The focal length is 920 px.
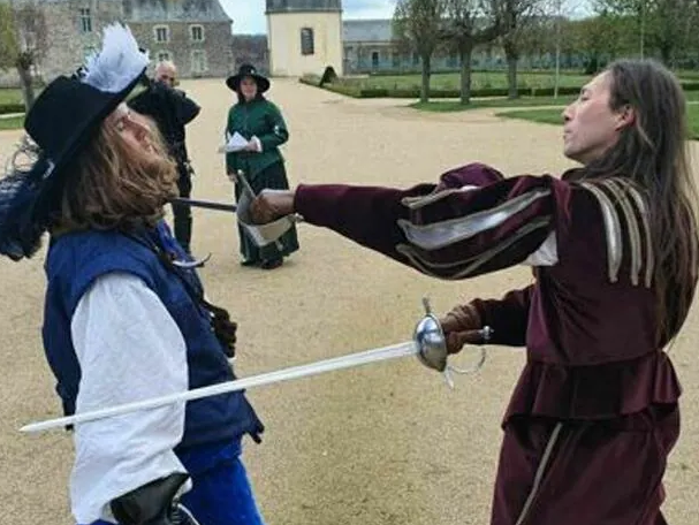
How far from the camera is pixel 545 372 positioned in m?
2.10

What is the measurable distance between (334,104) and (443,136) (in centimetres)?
1454

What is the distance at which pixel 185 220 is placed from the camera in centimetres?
836

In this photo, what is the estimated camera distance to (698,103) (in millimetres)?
29294

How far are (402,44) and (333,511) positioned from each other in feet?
127

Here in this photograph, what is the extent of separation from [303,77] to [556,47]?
31.1 m

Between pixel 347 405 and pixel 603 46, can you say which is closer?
pixel 347 405

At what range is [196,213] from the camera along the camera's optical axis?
11.4m

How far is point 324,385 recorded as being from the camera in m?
5.33

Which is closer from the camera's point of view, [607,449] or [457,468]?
[607,449]

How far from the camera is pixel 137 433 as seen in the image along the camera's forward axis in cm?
191

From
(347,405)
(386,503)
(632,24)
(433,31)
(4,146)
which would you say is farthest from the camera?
(632,24)

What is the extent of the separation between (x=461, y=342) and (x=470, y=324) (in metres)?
0.12

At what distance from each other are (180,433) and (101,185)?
0.58 meters

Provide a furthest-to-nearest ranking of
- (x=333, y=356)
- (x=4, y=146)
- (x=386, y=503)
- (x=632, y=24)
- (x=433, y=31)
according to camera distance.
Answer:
(x=632, y=24), (x=433, y=31), (x=4, y=146), (x=333, y=356), (x=386, y=503)

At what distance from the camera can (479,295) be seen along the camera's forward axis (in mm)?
7367

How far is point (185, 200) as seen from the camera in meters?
2.49

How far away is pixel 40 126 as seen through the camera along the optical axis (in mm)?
2054

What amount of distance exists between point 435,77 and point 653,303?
60351mm

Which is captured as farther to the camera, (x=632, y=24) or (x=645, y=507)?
(x=632, y=24)

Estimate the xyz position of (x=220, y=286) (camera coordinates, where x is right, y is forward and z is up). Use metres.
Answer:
(-1.09, 7.77, -0.20)

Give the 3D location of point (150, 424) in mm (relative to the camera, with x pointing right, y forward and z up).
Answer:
(-418, 1930, -340)

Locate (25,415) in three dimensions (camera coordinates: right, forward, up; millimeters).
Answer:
(-1766, 5020, -833)
